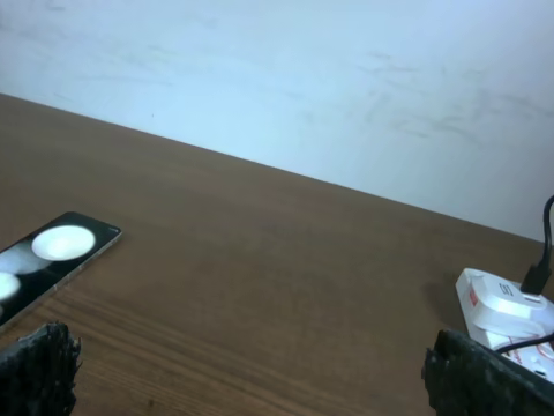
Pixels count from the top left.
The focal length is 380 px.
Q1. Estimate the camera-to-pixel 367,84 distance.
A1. Around 570 mm.

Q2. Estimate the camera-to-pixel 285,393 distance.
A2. Around 277 mm.

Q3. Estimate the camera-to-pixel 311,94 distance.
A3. Around 591 mm.

